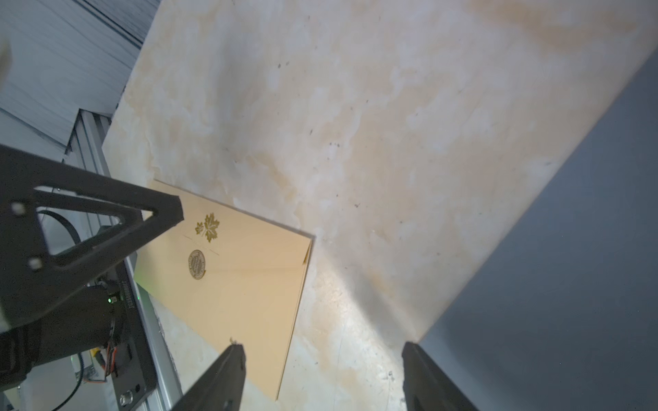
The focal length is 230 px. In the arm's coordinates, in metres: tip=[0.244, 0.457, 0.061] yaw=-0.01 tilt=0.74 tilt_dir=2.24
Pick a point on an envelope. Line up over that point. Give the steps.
Envelope: pixel (249, 284)
Where the gripper would land: (362, 320)
Error right in the image ≈ -0.090 m
Error up in the image ≈ 0.010 m
Image right, in the arm's axes = (cos(yaw), sin(yaw)) = (cos(-0.01), sin(-0.01)) = (1.000, -0.010)
Image up, in the arm's axes = (-sin(yaw), cos(yaw)) = (0.010, 1.000)
Move = error right × image right + error up × image up = -0.090 × (1.000, -0.010) + 0.010 × (0.010, 1.000) = (-0.090, 0.011) m
New position = tip + move = (0.244, 0.457) + (-0.090, 0.011) = (0.154, 0.468) m
Length of the move = √((-0.090)² + 0.011²) = 0.091 m
Already lined up (within 0.02 m)? 0.091 ≥ 0.02, so no
